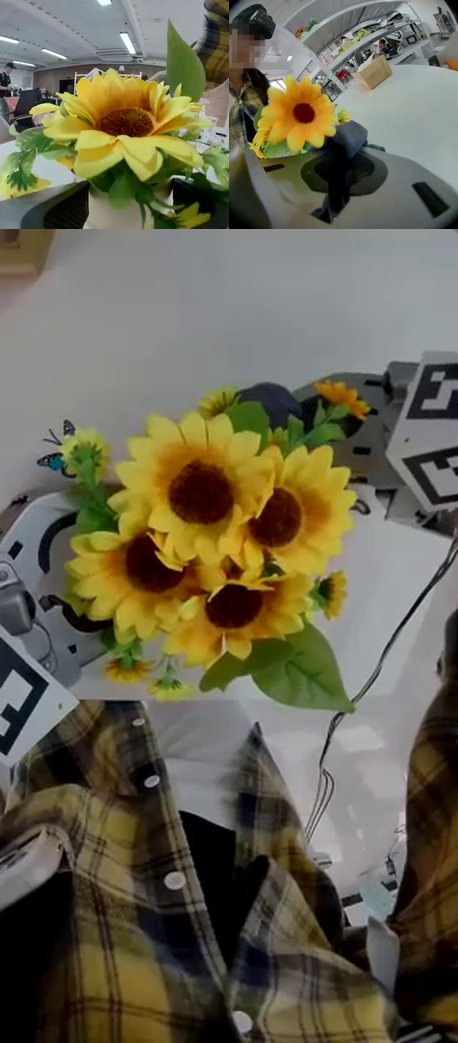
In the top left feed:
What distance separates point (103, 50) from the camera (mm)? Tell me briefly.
Point (103, 50) is at a depth of 4279mm.
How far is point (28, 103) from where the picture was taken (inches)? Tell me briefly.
From the lens, point (28, 103) is about 55.5in away.
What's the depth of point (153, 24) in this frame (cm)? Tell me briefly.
Relative to the camera, point (153, 24) sits at a depth of 231.9cm.
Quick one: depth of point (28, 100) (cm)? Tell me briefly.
From where the picture was taken, point (28, 100) is about 143.0cm away.
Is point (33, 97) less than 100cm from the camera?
No
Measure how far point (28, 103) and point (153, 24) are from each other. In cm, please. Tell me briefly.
The real-world distance between point (28, 103) and point (153, 24) is approximately 312.6cm.
